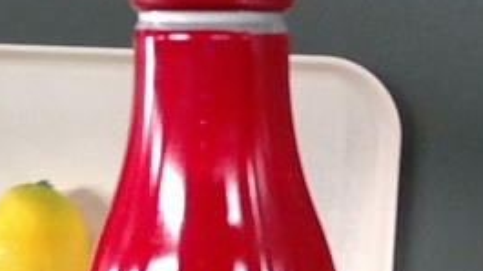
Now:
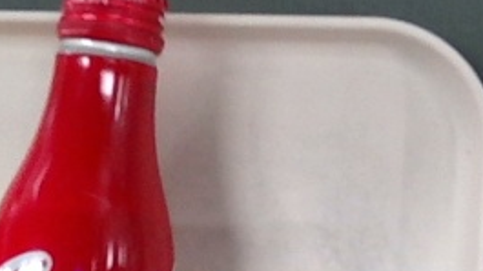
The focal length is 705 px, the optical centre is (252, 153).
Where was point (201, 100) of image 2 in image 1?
hidden
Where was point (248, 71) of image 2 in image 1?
hidden
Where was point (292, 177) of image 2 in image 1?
hidden
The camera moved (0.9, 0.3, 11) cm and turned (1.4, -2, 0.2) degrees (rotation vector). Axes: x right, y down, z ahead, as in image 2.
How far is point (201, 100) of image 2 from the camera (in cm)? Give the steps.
Match in image 1: hidden, so can't triangulate
Estimated depth ≈ 21.9 cm
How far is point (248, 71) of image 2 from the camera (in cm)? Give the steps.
Match in image 1: hidden, so can't triangulate
Estimated depth ≈ 21.7 cm
